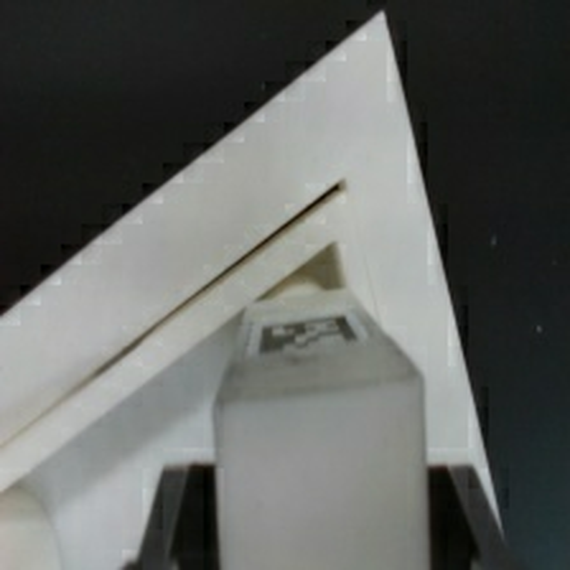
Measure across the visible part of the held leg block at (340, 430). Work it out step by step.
Real span ~ 3.1 cm
Opposite edges: (214, 435), (423, 428)
Span in the image = sqrt((423 - 214)**2 + (435 - 428)**2) = 209 px
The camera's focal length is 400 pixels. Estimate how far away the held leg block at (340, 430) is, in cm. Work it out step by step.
Depth = focal length * real span / span in the image = 400 * 3.1 / 209 = 5.9 cm
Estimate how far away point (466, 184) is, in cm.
14.7
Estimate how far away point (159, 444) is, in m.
0.15
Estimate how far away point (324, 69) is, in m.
0.12
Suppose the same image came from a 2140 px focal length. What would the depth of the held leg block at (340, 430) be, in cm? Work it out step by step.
Depth = focal length * real span / span in the image = 2140 * 3.1 / 209 = 31.7 cm
